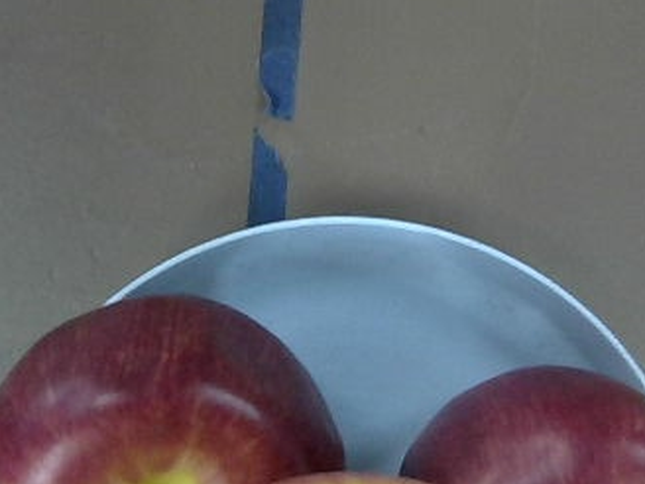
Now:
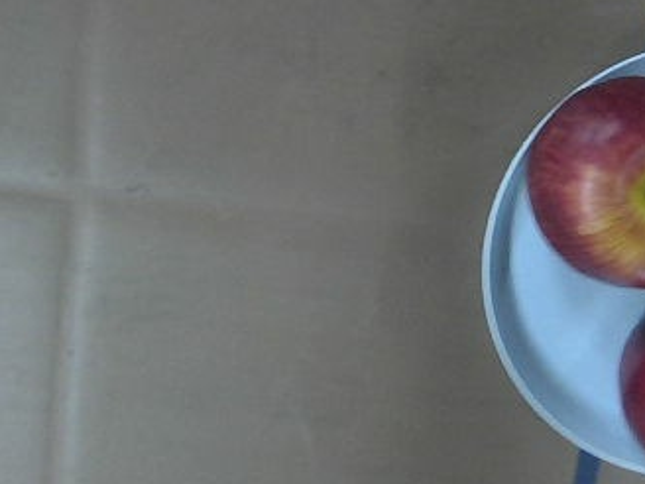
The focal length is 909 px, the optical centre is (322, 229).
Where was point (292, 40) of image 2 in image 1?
out of view
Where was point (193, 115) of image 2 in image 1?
out of view
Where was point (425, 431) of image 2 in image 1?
out of view
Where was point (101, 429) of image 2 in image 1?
out of view
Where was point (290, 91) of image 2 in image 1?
out of view
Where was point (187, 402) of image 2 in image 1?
out of view
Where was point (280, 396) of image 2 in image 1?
out of view
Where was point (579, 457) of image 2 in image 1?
out of view
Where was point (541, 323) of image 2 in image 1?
out of view
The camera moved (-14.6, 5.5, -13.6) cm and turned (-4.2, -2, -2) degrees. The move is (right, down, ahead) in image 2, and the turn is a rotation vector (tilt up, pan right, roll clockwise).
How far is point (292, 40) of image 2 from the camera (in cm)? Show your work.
Match in image 1: out of view, so can't triangulate
Depth ≈ 38.1 cm
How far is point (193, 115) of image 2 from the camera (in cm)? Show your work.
Match in image 1: out of view, so can't triangulate
Depth ≈ 38.6 cm
